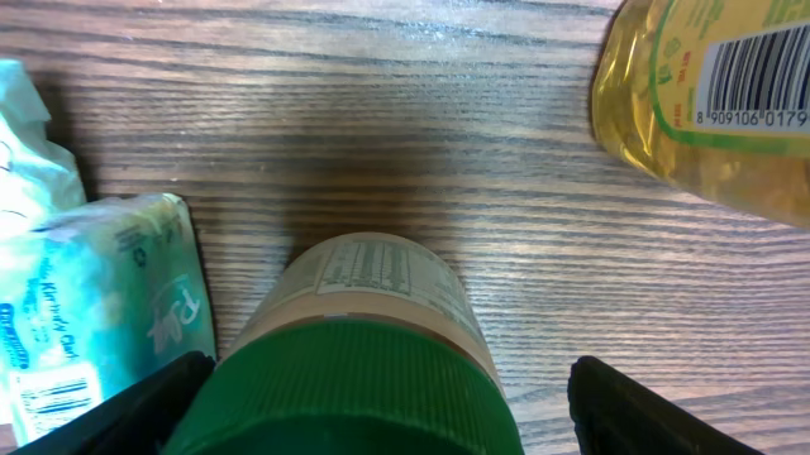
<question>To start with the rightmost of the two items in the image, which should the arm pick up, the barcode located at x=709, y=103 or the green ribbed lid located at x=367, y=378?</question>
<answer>the barcode</answer>
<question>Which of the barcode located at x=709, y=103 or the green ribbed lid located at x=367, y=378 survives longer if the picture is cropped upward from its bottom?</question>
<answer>the barcode</answer>
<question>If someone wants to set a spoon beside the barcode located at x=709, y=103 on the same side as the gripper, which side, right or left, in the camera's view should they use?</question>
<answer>left</answer>
